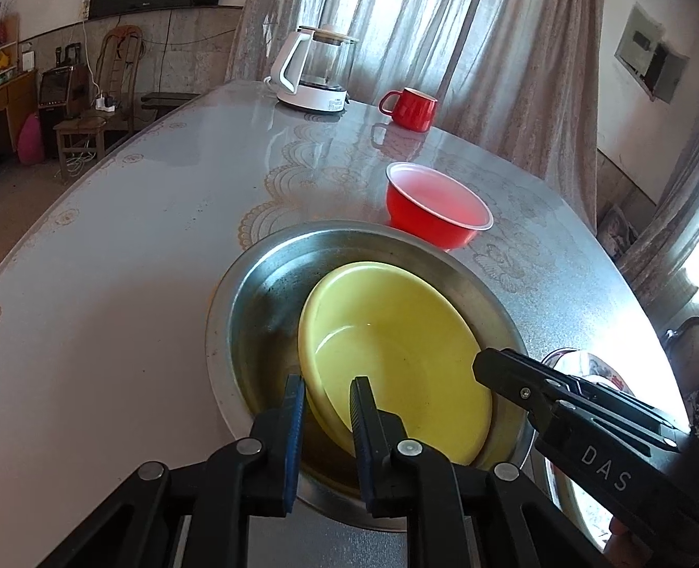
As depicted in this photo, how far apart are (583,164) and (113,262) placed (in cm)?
226.7

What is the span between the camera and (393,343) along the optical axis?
19.0 cm

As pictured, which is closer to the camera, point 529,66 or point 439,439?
point 439,439

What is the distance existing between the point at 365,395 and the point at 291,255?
0.317 feet

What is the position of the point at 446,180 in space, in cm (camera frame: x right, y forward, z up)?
(10.9, 33.4, 11.5)

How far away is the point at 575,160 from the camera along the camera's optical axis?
4.986 feet

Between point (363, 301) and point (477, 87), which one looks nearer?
point (363, 301)

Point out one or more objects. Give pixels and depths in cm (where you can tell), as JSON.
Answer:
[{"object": "red bowl", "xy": [436, 207]}, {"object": "red mug", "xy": [412, 106], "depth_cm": 60.4}, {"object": "yellow bowl", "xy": [404, 344], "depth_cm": 19.0}, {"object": "steel basin", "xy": [264, 301], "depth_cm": 16.0}, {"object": "white handle", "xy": [288, 64], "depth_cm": 46.1}]

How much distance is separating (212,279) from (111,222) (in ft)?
0.38

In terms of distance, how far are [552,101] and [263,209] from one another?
1.89m

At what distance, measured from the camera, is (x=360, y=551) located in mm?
116

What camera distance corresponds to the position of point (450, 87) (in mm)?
1502

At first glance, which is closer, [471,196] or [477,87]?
[471,196]

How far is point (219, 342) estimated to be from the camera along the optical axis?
119 mm

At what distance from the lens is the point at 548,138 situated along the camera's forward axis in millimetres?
1431

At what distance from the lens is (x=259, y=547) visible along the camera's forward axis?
0.344 feet

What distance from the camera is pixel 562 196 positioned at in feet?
5.28

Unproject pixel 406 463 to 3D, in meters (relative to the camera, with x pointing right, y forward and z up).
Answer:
(0.015, 0.070, -0.044)
